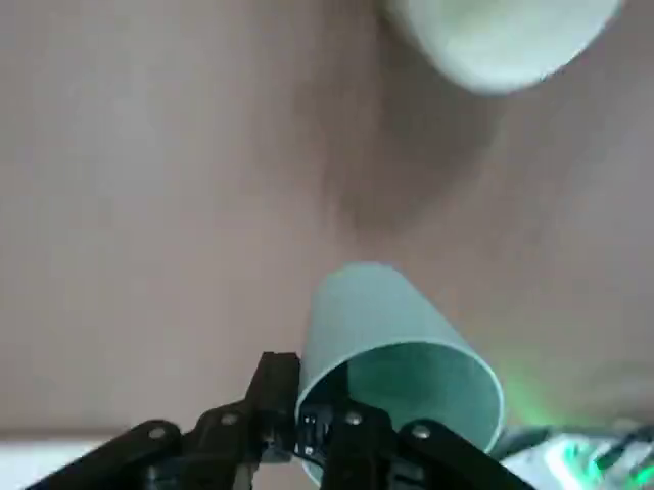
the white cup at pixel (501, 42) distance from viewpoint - 13.9 cm
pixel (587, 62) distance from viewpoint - 22.7 cm
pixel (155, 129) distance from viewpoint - 21.3 cm
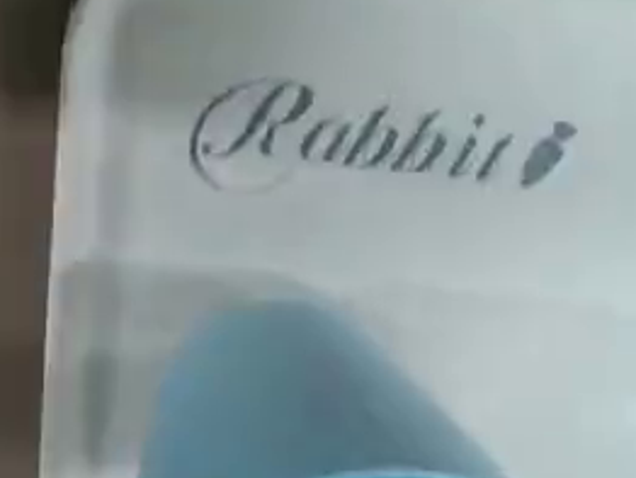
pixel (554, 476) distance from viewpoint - 25.8 cm
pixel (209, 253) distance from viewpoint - 22.5 cm
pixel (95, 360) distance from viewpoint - 23.1 cm
